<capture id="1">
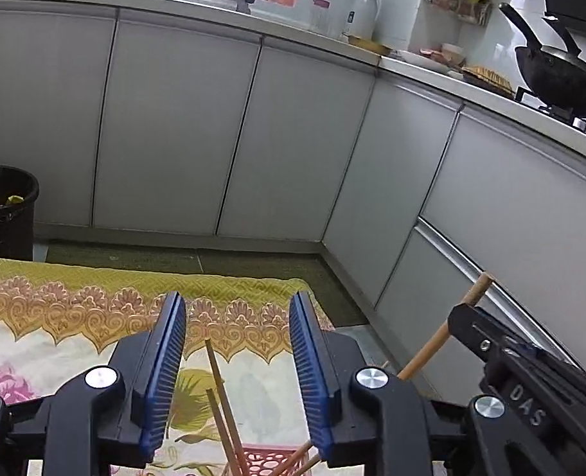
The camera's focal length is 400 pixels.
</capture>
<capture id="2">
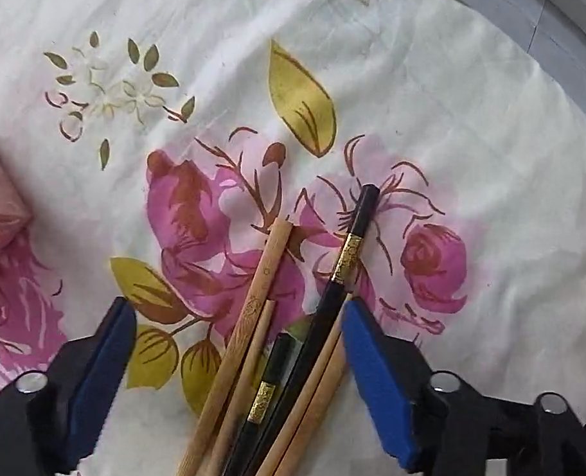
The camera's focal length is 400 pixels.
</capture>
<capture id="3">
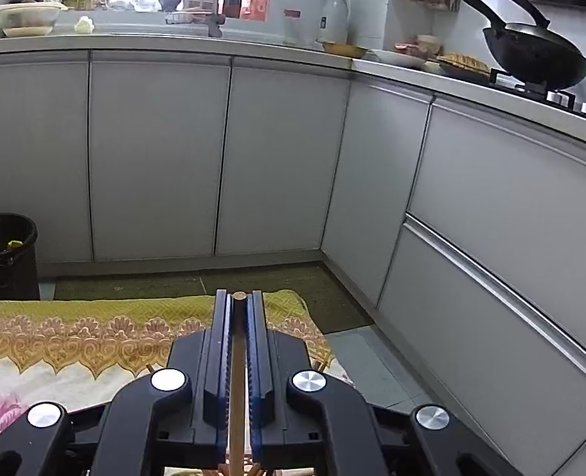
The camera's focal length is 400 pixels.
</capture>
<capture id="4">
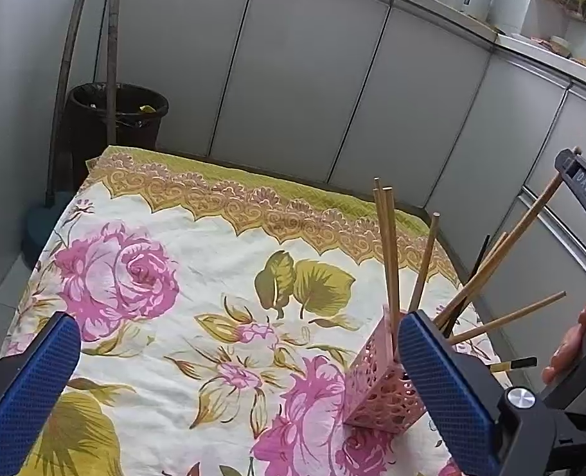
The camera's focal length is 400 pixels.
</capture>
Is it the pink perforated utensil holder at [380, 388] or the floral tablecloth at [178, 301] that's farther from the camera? The floral tablecloth is further.
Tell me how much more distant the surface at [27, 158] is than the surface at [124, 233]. Roughly 239 millimetres.
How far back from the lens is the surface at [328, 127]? 1203 millimetres, roughly.
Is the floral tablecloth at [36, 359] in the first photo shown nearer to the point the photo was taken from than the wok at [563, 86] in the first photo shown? yes
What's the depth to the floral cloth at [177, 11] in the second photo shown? Approximately 159 millimetres.
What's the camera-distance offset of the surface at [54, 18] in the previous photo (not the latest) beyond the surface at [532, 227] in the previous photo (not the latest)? Around 259 millimetres, I think.
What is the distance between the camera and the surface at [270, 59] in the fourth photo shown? Close to 1051 millimetres.
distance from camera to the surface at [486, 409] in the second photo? 72 millimetres.
